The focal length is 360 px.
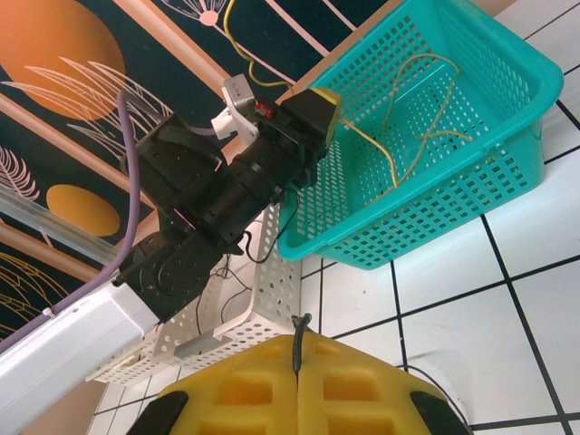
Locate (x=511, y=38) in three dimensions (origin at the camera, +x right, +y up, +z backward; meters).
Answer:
(0.176, 0.145, -0.281)

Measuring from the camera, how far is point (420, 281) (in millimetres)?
346

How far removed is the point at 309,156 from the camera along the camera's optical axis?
14.05 inches

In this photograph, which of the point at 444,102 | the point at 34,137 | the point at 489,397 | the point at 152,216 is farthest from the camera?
the point at 152,216

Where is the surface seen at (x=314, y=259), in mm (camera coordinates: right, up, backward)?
(33, -52, -485)

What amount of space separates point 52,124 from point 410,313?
0.748m

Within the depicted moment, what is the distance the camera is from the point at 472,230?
33.5cm

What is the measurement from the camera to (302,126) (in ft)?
1.169

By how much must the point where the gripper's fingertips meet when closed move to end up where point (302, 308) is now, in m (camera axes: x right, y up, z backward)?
(0.014, -0.075, -0.355)

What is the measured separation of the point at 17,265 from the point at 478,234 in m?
0.945

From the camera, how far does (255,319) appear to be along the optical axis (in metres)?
0.385

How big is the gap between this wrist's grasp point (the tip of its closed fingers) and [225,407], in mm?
36

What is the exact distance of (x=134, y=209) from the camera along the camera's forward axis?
28.1 centimetres

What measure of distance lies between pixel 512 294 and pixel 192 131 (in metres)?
0.292

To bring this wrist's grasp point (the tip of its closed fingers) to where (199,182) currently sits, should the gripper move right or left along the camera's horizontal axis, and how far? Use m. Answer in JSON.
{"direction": "left", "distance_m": 0.080}

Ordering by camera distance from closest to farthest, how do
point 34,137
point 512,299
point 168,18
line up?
point 512,299 → point 168,18 → point 34,137

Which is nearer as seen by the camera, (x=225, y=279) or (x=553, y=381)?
(x=553, y=381)

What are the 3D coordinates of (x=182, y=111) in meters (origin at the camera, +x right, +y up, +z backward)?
(-0.200, 0.205, -0.665)

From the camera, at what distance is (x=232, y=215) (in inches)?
12.73

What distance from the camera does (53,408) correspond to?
29.16 inches

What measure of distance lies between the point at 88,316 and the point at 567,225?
14.95 inches

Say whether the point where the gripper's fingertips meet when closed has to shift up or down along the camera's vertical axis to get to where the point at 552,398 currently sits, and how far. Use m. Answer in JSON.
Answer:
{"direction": "down", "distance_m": 0.078}

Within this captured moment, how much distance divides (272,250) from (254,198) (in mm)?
129

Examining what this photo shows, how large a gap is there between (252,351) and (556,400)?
0.799 feet

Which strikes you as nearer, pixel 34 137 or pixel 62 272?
pixel 34 137

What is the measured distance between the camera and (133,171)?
0.284 metres

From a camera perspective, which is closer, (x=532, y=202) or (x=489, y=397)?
(x=489, y=397)
